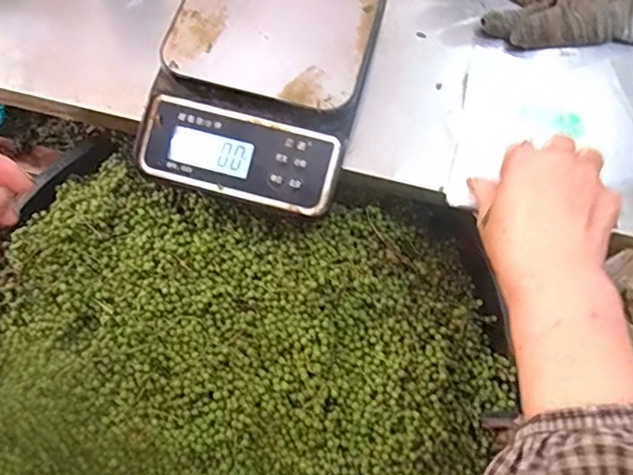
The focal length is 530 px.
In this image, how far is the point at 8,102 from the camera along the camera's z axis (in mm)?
408

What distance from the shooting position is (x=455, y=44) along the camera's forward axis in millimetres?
461

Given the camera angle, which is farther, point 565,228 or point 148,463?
point 148,463

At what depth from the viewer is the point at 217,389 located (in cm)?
36.8

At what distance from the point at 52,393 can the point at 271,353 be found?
0.506 feet

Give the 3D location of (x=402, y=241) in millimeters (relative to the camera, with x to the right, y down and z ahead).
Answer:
(73, 3, 451)

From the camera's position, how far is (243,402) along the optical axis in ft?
1.196

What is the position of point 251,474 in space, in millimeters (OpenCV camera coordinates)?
(-44, 159, 357)

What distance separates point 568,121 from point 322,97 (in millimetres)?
204

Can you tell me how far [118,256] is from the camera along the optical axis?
0.409 meters

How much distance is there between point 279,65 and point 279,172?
7.7 cm

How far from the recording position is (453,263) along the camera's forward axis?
0.476m

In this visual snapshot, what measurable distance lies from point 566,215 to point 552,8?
0.246m

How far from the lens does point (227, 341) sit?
0.376 metres

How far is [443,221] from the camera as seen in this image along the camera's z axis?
0.481 m

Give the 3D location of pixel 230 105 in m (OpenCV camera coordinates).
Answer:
(-0.063, -0.098, 0.385)

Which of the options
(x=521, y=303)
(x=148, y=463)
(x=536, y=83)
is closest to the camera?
(x=521, y=303)

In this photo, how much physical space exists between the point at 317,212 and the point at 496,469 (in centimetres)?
20.3

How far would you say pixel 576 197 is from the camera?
1.010ft

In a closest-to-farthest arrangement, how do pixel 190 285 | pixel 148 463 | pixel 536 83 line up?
1. pixel 148 463
2. pixel 190 285
3. pixel 536 83

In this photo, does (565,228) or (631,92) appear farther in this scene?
(631,92)

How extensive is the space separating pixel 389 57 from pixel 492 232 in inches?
8.06
